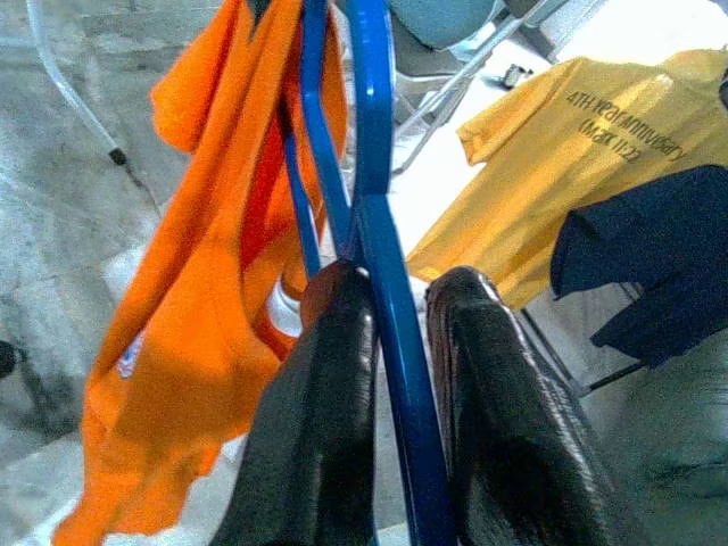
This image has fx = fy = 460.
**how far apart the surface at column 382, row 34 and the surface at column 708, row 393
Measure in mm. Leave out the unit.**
1197

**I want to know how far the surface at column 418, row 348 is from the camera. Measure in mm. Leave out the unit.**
83

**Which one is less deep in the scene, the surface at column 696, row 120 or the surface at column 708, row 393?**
surface at column 696, row 120

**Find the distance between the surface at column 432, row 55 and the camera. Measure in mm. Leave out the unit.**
1110

